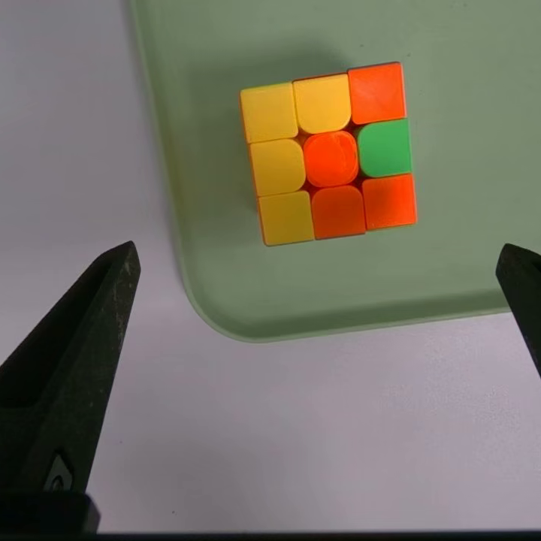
Determine the physical width of the multicoloured puzzle cube. Measure in centimeters. Roughly is fine.
6
what is distance of the multicoloured puzzle cube to the camera
Measure in centimeters. Roughly is fine.
17
